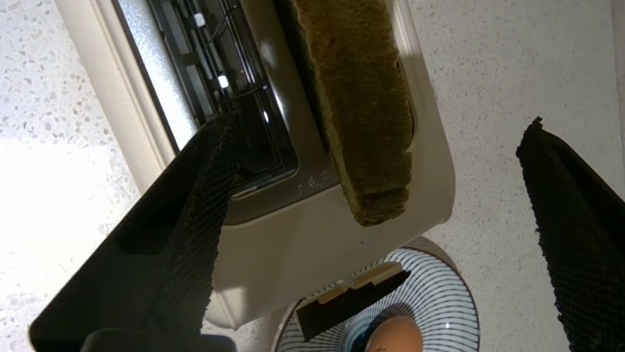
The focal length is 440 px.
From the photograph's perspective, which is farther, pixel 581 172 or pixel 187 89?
pixel 187 89

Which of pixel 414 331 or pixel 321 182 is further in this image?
pixel 414 331

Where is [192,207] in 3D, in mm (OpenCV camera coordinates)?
(-23, 6, 88)

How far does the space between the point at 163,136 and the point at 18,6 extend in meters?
0.196

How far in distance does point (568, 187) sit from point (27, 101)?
303mm

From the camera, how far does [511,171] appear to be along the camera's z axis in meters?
0.409

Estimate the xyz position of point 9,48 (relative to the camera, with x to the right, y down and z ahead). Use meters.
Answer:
(-0.184, -0.078, 0.275)

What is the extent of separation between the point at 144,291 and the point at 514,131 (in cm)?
40.3

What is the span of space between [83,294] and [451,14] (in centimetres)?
37.4

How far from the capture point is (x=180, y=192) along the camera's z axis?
0.093 metres

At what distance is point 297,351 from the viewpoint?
0.344 metres

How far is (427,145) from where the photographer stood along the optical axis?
0.187m

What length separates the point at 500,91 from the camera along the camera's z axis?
395 mm

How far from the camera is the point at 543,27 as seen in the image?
0.403 meters

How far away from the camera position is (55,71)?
0.932 ft

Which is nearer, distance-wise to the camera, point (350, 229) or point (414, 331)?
point (350, 229)

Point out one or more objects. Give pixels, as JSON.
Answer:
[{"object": "bread", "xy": [345, 58]}]

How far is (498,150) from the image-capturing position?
1.317 ft
